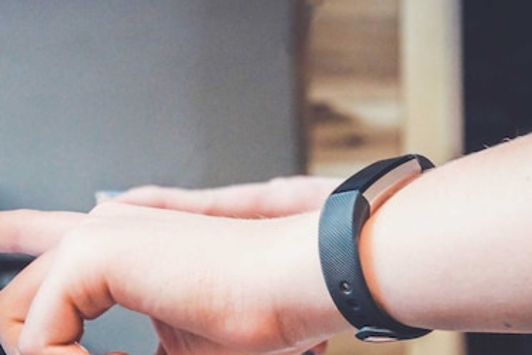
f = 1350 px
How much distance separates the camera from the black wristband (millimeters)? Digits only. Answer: 396
